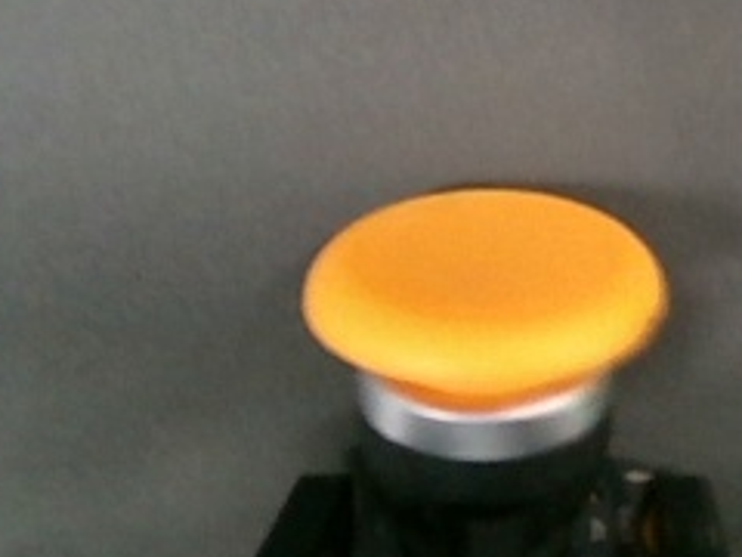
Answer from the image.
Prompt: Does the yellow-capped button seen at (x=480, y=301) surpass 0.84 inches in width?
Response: yes

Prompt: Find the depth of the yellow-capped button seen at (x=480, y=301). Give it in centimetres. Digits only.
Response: 13

